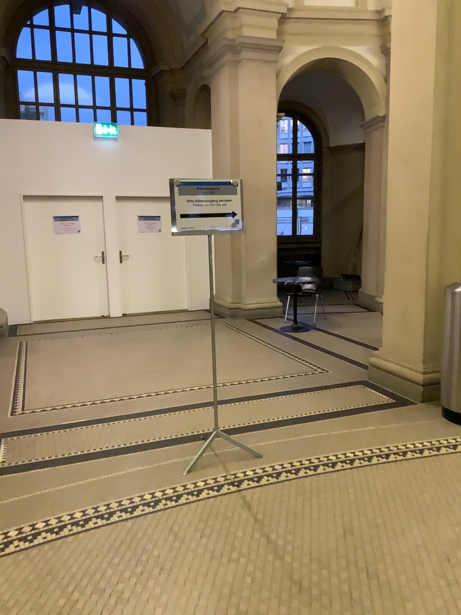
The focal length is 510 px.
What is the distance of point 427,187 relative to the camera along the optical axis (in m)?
4.04

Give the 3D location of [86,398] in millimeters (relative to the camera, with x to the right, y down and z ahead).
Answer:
(-1226, 840, 4371)

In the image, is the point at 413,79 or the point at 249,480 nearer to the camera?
the point at 249,480

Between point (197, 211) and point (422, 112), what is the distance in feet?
7.14

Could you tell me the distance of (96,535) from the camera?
2436 mm

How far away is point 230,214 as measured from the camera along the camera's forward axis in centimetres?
312

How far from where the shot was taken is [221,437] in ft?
11.6

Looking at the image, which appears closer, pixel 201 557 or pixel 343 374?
pixel 201 557

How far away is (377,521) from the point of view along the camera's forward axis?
2.50 metres

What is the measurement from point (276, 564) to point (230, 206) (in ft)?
6.40

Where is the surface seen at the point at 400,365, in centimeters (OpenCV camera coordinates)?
(149, 56, 442)

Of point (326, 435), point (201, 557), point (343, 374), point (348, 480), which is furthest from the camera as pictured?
point (343, 374)

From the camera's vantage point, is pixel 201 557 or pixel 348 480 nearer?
pixel 201 557

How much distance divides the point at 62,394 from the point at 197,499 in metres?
2.19

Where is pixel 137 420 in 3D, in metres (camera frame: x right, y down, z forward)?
(-0.71, 0.91, 3.89)

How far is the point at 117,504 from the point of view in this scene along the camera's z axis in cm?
270

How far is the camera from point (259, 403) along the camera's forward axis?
13.7 feet

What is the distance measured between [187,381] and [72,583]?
8.96 ft

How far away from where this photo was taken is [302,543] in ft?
7.70

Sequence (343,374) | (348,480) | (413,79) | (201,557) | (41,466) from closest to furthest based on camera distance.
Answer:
(201,557), (348,480), (41,466), (413,79), (343,374)

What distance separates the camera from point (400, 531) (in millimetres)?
2418

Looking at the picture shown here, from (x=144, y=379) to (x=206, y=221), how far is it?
2276mm

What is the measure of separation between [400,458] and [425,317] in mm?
1459
